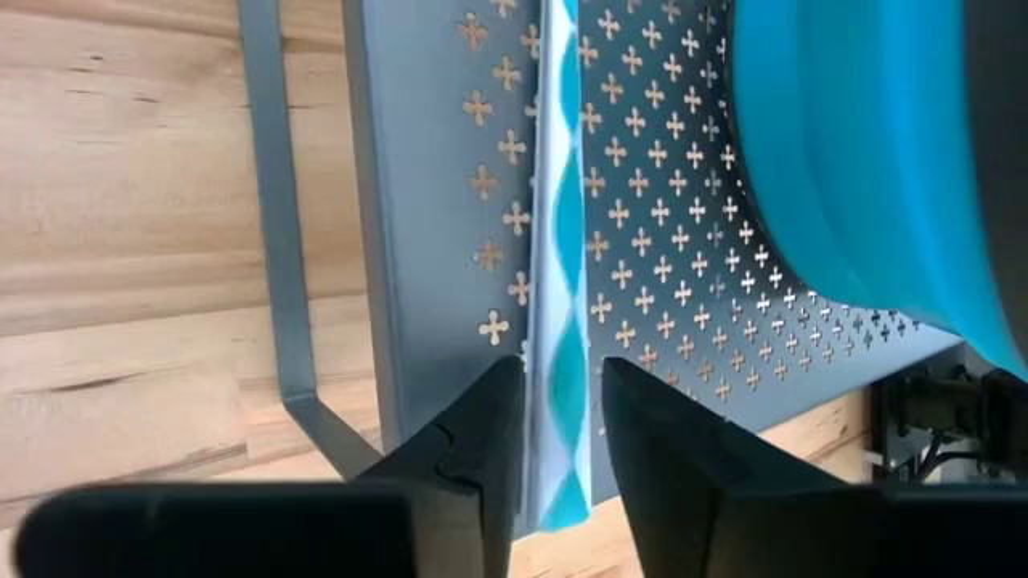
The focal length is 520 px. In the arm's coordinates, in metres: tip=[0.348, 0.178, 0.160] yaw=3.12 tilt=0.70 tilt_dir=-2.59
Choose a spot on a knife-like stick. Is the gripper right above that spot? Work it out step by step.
Knife-like stick: pixel (559, 305)
Going straight down, the gripper lands at: (554, 382)
Gap right in the image ≈ 0.002 m
Gap up in the image ≈ 0.017 m
Image right, in the arm's axes = (cos(yaw), sin(yaw)) = (cos(3.12), sin(3.12)) = (-1.000, 0.022)
Image up, in the arm's axes = (-sin(yaw), cos(yaw)) = (-0.022, -1.000)
Move = gap right × image right + gap up × image up = 0.002 × (-1.000, 0.022) + 0.017 × (-0.022, -1.000) = (-0.002, -0.017) m
New position = tip + move = (0.348, 0.178) + (-0.002, -0.017) = (0.346, 0.161) m
Length of the move = √((-0.002)² + (-0.017)²) = 0.017 m
Lined up (within 0.02 m)? 0.017 < 0.02, so yes
